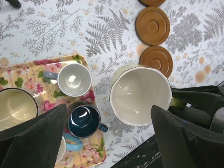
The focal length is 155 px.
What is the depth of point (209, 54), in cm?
51.5
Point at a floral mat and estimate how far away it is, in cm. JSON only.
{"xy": [11, 71], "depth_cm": 35.7}
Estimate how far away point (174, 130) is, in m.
0.10
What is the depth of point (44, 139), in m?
0.10
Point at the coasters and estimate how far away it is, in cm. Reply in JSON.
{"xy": [152, 26], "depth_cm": 44.5}
